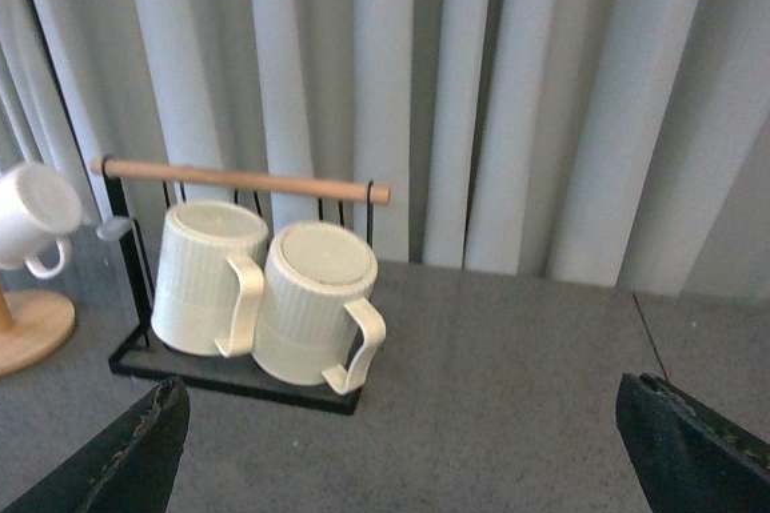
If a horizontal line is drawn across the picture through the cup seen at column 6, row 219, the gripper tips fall below it.
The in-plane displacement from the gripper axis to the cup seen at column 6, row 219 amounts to 277 millimetres left and 106 millimetres down.
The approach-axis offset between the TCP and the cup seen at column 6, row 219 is 306 millimetres.
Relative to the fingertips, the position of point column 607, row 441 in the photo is lower.
